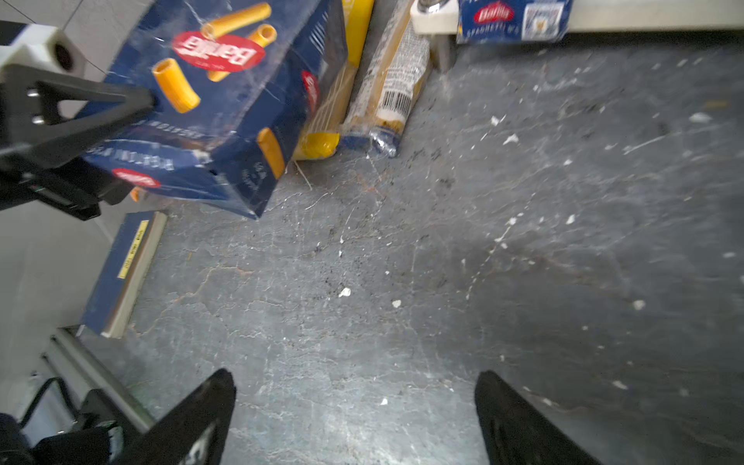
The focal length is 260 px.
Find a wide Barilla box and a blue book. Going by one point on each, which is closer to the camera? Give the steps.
Wide Barilla box: pixel (238, 65), depth: about 19.8 cm
Blue book: pixel (117, 288), depth: about 40.2 cm
Comparison: 19.8 < 40.2
Closer to the camera: wide Barilla box
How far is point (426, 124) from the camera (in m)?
0.273
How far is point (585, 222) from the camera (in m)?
0.187
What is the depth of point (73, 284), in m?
0.486
